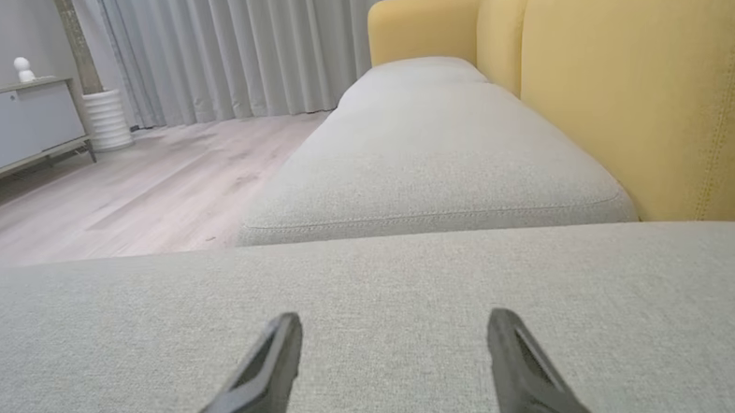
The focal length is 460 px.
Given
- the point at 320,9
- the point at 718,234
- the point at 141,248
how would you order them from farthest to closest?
the point at 320,9 → the point at 141,248 → the point at 718,234

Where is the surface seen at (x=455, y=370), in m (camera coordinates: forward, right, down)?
(0.236, 0.048, 0.088)

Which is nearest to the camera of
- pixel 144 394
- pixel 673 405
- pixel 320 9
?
pixel 673 405

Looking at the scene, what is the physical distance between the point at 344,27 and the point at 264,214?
3.256m

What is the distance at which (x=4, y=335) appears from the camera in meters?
0.332

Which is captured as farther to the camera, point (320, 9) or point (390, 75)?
point (320, 9)

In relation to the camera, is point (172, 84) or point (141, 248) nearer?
point (141, 248)

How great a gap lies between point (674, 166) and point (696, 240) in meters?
0.234

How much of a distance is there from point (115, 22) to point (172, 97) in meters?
0.626

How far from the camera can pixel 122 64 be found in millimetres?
3859

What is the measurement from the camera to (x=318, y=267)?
37.8 cm

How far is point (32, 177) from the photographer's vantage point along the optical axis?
2.851 metres

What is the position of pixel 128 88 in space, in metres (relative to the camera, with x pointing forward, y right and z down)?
(3.923, -1.888, -0.918)

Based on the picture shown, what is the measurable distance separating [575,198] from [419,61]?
203.5 cm

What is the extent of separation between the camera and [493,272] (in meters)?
0.338

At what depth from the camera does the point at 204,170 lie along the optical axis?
2.419 metres

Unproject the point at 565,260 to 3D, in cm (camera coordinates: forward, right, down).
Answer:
(34.9, 15.3, 4.1)

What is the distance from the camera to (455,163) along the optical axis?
0.683 m

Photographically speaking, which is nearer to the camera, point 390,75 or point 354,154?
point 354,154

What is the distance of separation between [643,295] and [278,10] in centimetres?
373.0

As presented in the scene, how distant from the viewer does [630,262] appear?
13.23 inches

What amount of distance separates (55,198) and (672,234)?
2572 mm

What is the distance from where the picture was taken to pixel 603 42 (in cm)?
79.6
